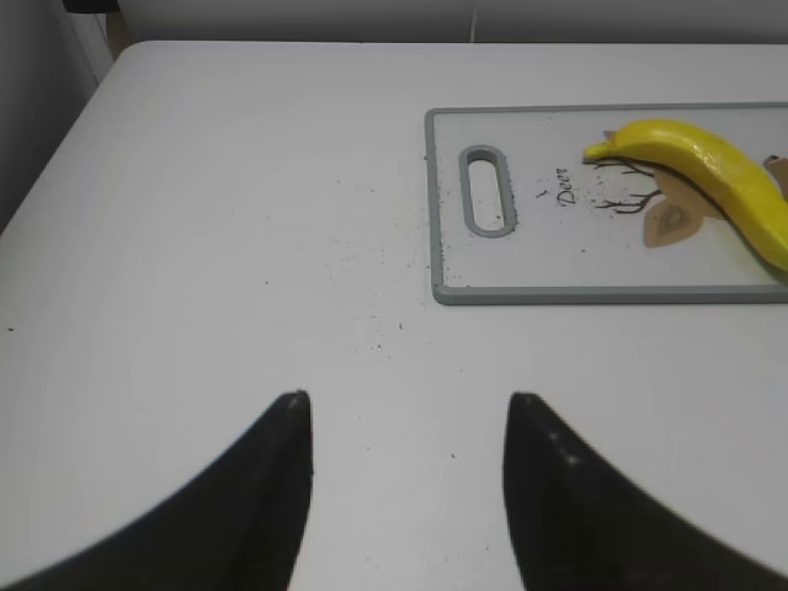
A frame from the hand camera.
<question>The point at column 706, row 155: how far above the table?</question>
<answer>0.036 metres</answer>
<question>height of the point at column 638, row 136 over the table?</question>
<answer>0.030 metres</answer>
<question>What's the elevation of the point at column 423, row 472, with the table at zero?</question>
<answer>0.000 metres</answer>
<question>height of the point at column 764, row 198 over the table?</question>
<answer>0.036 metres</answer>
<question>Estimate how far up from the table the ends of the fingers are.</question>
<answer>0.230 metres</answer>
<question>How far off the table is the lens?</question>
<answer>0.343 metres</answer>
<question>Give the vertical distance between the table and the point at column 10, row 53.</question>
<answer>0.050 metres</answer>
